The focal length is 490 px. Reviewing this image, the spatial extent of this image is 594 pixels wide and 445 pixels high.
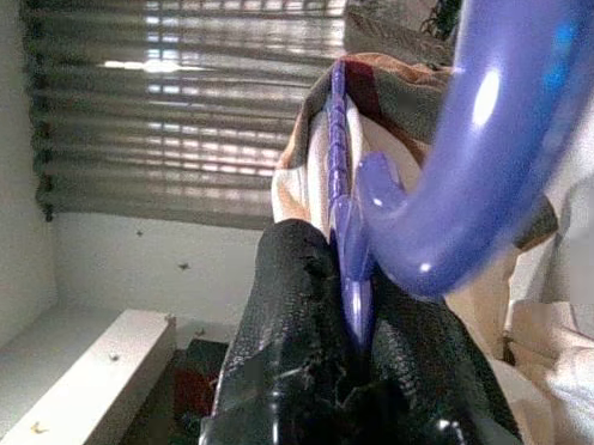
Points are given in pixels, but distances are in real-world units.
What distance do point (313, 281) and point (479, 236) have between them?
2.5 cm

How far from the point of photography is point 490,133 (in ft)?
0.155

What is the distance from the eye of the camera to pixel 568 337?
237 millimetres

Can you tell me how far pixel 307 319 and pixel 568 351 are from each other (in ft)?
0.705

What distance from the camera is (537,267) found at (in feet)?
0.943

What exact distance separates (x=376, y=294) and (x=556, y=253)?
248 mm

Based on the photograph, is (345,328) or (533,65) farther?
(345,328)

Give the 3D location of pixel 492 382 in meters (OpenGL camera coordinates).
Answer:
(0.025, -0.020, -0.063)

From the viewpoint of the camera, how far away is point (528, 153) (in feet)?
0.151

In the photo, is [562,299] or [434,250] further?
[562,299]

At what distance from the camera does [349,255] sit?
71mm

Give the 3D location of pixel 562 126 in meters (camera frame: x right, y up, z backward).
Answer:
(0.025, 0.009, -0.045)

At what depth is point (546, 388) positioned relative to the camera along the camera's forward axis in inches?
8.97

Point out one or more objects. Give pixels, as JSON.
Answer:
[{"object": "purple bar", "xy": [340, 219]}]

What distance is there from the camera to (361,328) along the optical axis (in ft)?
0.222

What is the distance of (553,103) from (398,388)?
3.8 cm

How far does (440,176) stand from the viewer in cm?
5.4
